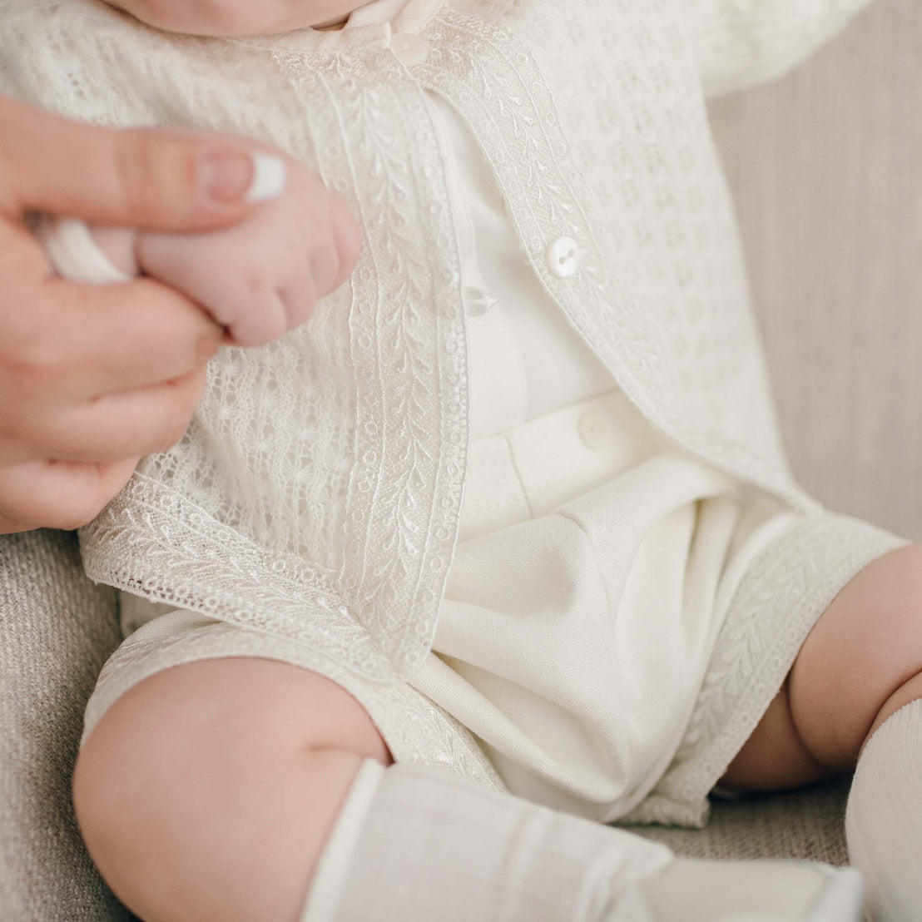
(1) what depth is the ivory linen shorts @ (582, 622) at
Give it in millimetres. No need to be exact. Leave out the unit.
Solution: 429
